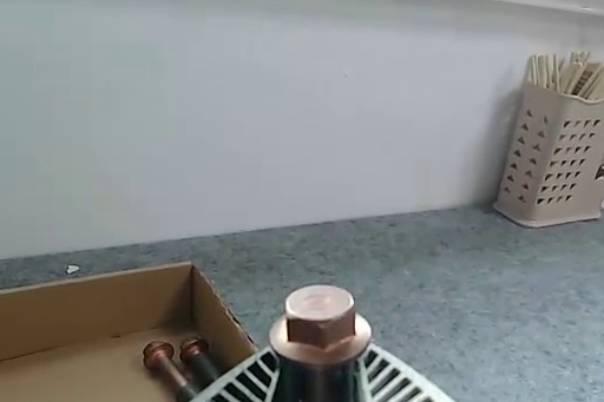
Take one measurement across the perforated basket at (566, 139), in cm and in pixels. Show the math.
True size ~ 15.3 cm
Edges: (551, 225), (583, 99)
Size in pixels = sqrt((583 - 551)**2 + (225 - 99)**2) = 130 px
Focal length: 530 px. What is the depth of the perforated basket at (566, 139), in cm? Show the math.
Distance from the camera = focal length * true size / size in pixels = 530 * 15.3 / 130 = 62.4 cm
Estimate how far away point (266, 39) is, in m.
0.451
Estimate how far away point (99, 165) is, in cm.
44.1
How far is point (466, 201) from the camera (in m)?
0.669
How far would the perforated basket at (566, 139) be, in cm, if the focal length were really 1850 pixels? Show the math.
Distance from the camera = focal length * true size / size in pixels = 1850 * 15.3 / 130 = 217.7 cm
